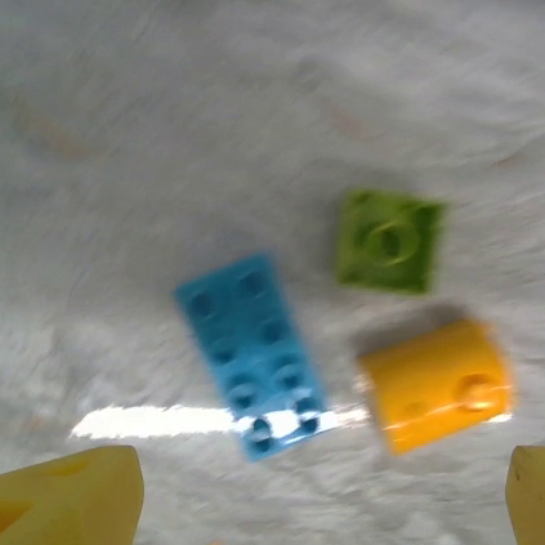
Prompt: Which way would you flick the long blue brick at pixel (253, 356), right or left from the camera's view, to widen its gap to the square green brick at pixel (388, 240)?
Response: left

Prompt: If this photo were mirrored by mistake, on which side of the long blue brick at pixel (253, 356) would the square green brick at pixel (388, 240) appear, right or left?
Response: left

